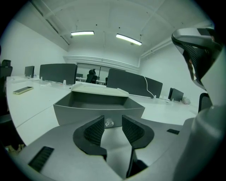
Estimate the distance between the camera and pixel <143, 65>.
(A) 2731.6 cm
(B) 1296.4 cm
(C) 615.3 cm
(D) 292.0 cm
Answer: (D)
depth from camera for pixel <155, 80>
(A) 58.7 cm
(B) 29.4 cm
(C) 7.4 cm
(D) 14.8 cm
Answer: (A)
Tell me the distance between the camera and pixel <141, 61>.
(A) 503.0 cm
(B) 309.2 cm
Answer: (B)
What's the depth to pixel <87, 95>?
(A) 10.0 cm
(B) 20.6 cm
(C) 4.9 cm
Answer: (B)
